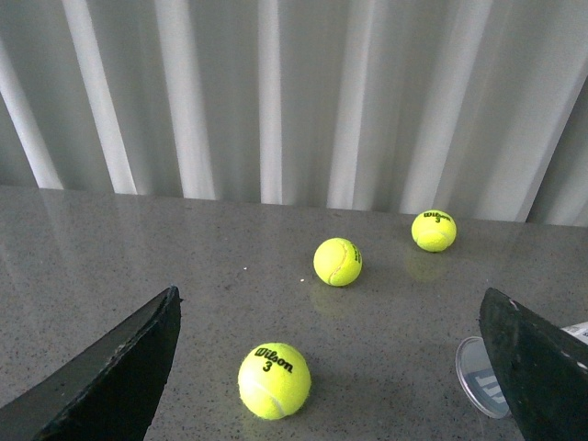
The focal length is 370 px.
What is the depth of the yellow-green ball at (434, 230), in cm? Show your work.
True span ≈ 6.8 cm
Opposite edges: (412, 230), (456, 230)
Span in the image = 456 - 412 = 44 px
Depth = focal length · true span / span in the image = 370 · 6.8 / 44 = 57.2 cm
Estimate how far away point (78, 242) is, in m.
0.582
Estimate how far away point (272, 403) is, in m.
0.321
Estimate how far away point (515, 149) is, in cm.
64.4
